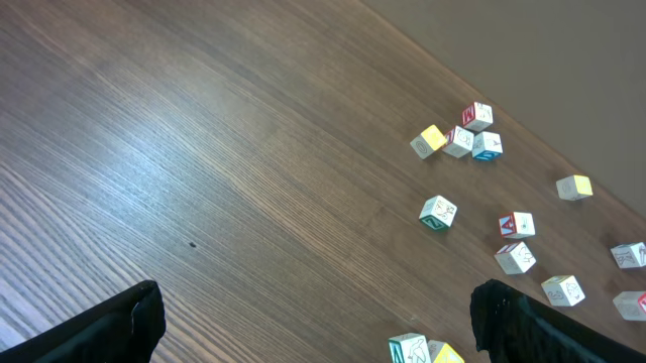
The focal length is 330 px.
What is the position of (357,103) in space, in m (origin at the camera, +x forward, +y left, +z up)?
(0.464, -0.049, 0.112)

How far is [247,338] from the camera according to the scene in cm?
32.5

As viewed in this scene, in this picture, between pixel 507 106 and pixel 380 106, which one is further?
pixel 507 106

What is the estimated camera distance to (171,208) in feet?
1.139

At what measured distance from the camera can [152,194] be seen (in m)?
0.347

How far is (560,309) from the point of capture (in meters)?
0.440

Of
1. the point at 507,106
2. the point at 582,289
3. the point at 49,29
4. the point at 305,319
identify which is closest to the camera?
the point at 305,319

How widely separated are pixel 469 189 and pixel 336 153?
202 mm

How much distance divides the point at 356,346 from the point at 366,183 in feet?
0.628

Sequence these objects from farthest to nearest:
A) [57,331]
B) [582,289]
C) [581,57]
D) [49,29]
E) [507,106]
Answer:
1. [507,106]
2. [582,289]
3. [581,57]
4. [49,29]
5. [57,331]

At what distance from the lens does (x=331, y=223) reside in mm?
391

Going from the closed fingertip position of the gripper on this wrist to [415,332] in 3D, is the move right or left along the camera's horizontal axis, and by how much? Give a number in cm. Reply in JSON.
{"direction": "right", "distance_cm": 10.7}

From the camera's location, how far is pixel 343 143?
43.5 centimetres

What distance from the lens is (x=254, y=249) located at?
0.356 m

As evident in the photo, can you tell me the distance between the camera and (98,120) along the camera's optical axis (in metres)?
0.357

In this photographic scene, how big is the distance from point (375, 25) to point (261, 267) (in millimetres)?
419

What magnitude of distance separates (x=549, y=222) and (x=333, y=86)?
14.98 inches

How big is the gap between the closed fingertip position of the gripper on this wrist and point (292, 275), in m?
0.273

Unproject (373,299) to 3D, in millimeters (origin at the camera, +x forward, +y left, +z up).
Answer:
(373, -58, -134)

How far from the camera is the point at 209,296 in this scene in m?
0.328

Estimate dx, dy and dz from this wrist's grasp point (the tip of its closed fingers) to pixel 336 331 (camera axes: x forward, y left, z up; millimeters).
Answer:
(255, -15, -126)

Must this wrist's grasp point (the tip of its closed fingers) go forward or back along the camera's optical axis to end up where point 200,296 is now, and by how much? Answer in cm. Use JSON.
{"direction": "forward", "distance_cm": 23.1}

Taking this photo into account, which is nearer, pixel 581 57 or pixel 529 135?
pixel 581 57

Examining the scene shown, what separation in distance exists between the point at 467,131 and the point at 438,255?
180 mm

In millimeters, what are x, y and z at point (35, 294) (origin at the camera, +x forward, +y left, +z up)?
(291, 258, -101)

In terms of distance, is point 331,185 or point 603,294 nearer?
point 331,185

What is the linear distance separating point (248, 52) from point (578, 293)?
0.538 meters
